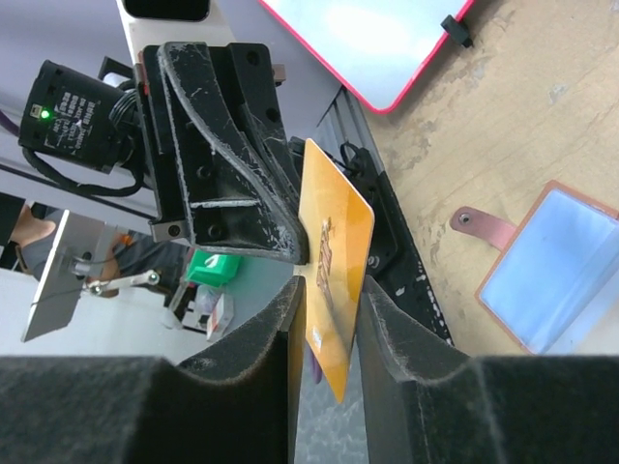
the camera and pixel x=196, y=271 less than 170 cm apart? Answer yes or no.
yes

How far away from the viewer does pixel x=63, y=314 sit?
119.5 cm

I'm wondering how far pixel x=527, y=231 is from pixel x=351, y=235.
20.6 cm

